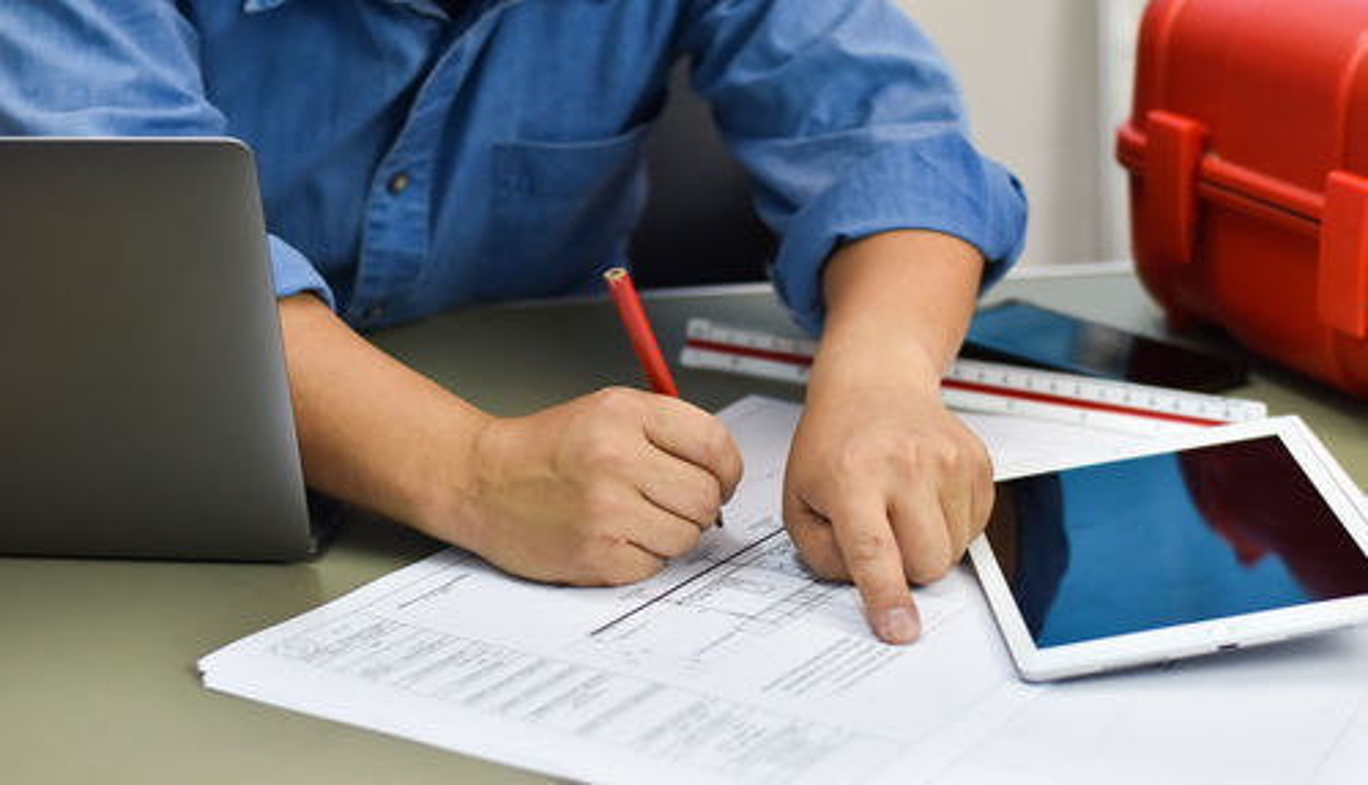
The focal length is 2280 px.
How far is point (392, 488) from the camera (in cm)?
100.6
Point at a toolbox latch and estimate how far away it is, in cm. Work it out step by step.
Location: (1172, 181)
Edges: (1172, 113), (1175, 261)
Size in the image = sqrt((1175 - 1172)**2 + (261 - 113)**2) = 148 px
Real size ~ 7.9 cm
Distance = focal length * real size / size in the image = 2280 * 7.9 / 148 = 121.7 cm
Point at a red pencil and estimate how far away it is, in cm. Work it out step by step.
Location: (641, 335)
Edges: (611, 269), (720, 523)
Size in the image = sqrt((720 - 611)**2 + (523 - 269)**2) = 276 px
Real size ~ 12.2 cm
Distance = focal length * real size / size in the image = 2280 * 12.2 / 276 = 100.8 cm
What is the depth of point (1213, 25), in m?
1.18
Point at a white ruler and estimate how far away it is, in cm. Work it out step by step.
Location: (980, 384)
Edges: (685, 346), (1259, 417)
Size in the image = sqrt((1259 - 685)**2 + (417 - 346)**2) = 578 px
Real size ~ 29.3 cm
Distance = focal length * real size / size in the image = 2280 * 29.3 / 578 = 115.6 cm
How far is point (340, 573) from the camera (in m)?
0.99
